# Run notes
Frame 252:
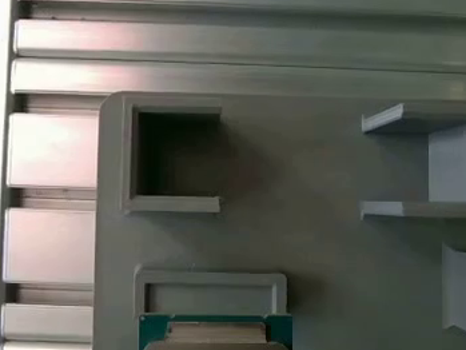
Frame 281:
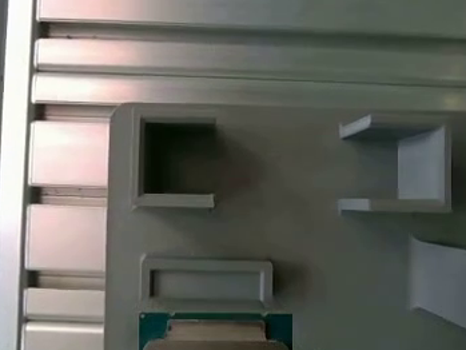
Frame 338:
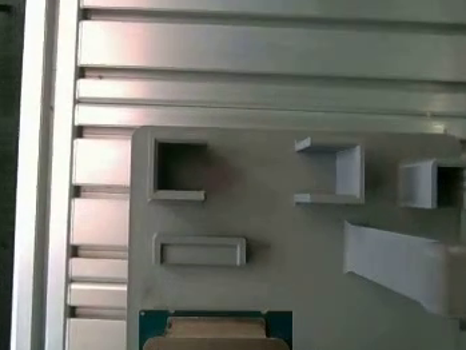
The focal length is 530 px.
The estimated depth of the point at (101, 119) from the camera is 349 millimetres.
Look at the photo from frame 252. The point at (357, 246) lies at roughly 220 millimetres from the camera.
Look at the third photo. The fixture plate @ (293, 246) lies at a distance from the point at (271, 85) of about 109 millimetres.
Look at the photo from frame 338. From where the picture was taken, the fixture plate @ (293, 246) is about 352 millimetres away.
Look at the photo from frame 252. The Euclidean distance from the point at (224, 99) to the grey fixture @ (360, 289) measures 94 millimetres.
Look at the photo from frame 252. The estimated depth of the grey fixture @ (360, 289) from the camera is 219 millimetres.
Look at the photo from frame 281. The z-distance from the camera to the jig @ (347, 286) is 251 millimetres.
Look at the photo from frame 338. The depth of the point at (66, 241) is 344 millimetres.
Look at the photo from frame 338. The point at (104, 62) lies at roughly 350 millimetres from the camera.
